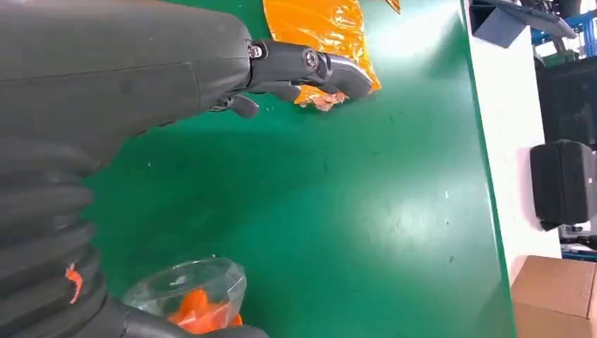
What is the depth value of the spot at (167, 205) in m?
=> 0.160 meters.
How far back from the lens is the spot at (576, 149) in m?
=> 0.800 meters.
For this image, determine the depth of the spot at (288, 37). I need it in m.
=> 0.227 meters.
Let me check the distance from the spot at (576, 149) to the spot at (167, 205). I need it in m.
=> 1.032 meters.
